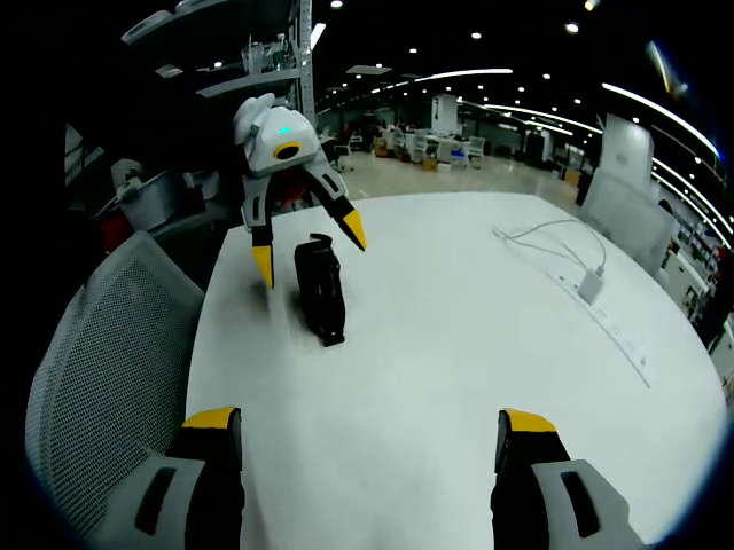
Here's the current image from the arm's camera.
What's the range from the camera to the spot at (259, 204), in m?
about 0.239 metres
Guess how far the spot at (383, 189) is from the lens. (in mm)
about 2840 millimetres
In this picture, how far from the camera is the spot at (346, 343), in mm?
about 259 millimetres
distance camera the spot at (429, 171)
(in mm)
about 3721 millimetres
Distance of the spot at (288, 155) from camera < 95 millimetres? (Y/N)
N
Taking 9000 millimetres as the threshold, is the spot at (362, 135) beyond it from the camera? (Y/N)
N
